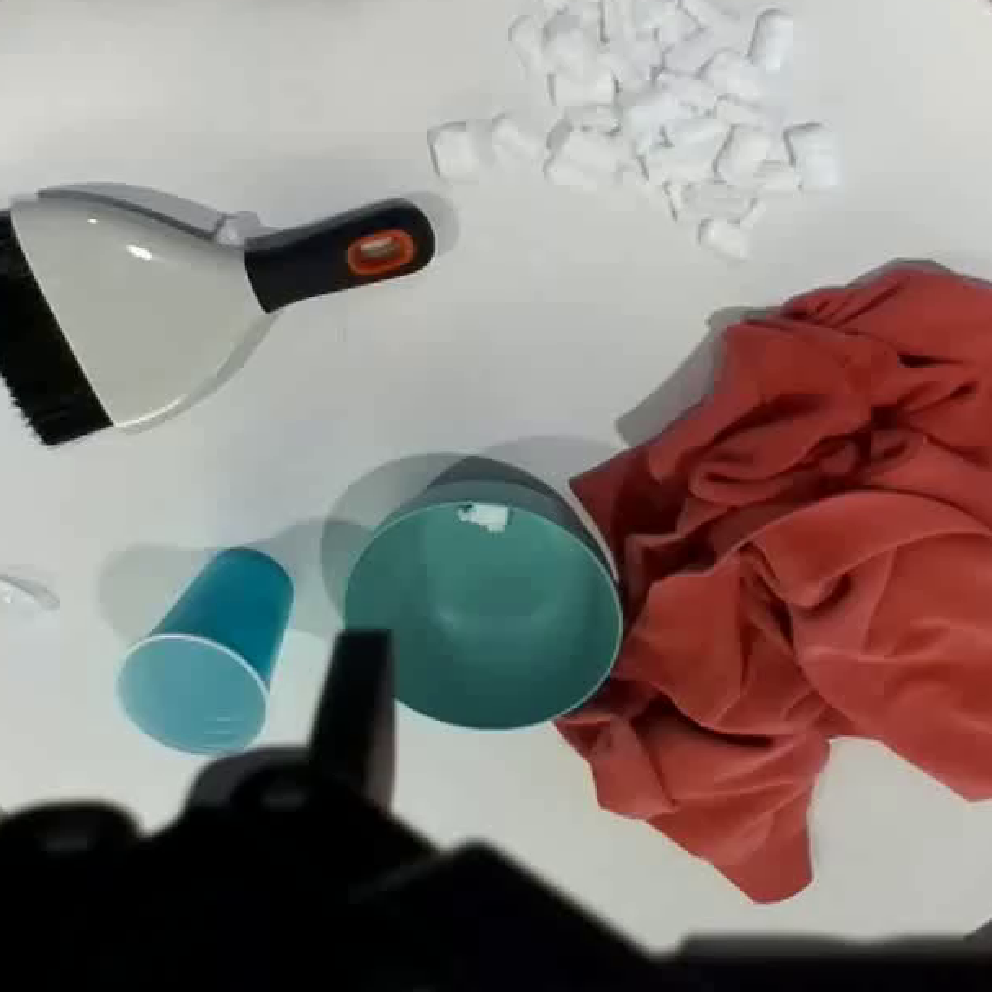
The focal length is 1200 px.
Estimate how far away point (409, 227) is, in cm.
63.7
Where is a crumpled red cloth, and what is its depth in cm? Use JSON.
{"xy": [886, 520], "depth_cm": 62.9}
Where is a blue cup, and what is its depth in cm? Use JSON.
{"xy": [216, 643], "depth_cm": 69.9}
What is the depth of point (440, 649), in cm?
78.2
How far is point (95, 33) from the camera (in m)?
0.625
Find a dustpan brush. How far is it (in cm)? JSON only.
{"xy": [152, 301], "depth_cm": 67.3}
